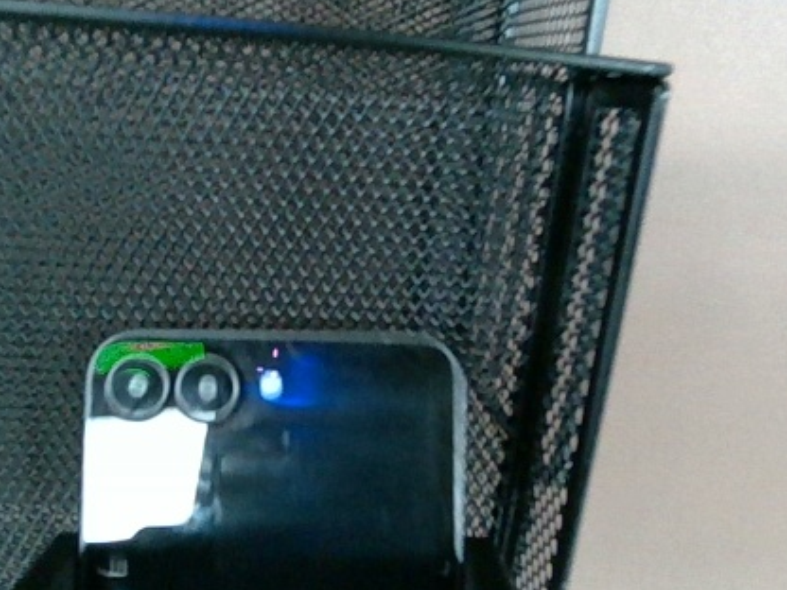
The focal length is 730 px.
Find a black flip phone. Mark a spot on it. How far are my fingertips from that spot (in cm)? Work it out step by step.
Where the fingertips would meet: at (280, 564), depth ≈ 16.4 cm
Black flip phone: at (271, 511), depth ≈ 14.5 cm
Forward = object depth − fingertip depth = 14.5 − 16.4 = -1.9 cm
Right of the fingertips ≈ 0.0 cm
Down from the fingertips ≈ -1.7 cm
Distance = √(forward² + right² + down²) = √((-1.9)² + 0.0² + (-1.7)²) = 2.5 cm
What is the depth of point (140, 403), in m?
0.144
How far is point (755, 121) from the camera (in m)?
0.276
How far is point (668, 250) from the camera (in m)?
0.289
